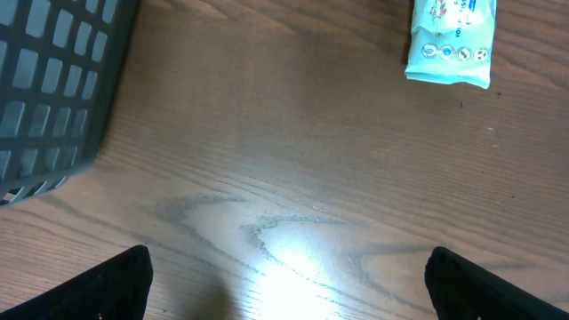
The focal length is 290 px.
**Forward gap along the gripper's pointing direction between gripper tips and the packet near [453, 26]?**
Depth-wise, along the approach, the packet near [453, 26] lies in front of the fingers by 21.3cm.

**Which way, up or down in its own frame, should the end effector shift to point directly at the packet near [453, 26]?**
For pointing at the packet near [453, 26], the required vertical shift in the tool frame is up.

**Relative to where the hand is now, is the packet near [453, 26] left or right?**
To center on the packet near [453, 26], the arm must translate right.

